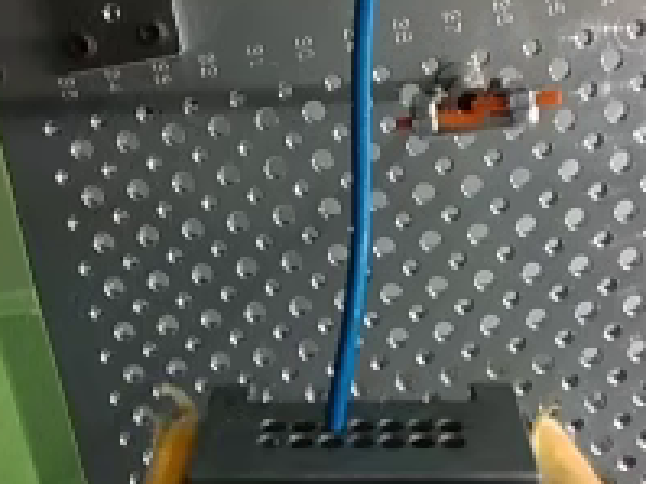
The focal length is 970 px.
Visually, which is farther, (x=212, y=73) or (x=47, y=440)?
(x=47, y=440)

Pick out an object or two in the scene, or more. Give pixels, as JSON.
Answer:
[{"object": "blue cable", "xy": [361, 229]}]

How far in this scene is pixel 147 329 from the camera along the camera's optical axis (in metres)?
0.431

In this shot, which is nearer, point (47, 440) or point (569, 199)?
point (569, 199)

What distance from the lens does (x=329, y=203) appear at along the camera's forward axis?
1.359 ft

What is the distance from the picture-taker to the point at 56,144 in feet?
1.378

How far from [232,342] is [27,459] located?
0.113 meters

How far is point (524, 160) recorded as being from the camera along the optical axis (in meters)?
0.401

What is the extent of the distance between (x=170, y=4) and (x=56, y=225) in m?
0.106

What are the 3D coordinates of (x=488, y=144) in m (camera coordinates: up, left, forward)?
(0.040, -0.068, 0.401)

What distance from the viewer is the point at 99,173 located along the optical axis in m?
0.420

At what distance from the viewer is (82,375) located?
438 millimetres

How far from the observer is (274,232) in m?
0.417

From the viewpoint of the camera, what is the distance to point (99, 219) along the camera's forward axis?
1.391 feet

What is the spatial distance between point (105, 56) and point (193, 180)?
0.060 meters

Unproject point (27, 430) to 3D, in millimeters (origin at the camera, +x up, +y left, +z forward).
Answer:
(-86, 135, 446)

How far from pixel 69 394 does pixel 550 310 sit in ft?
0.711
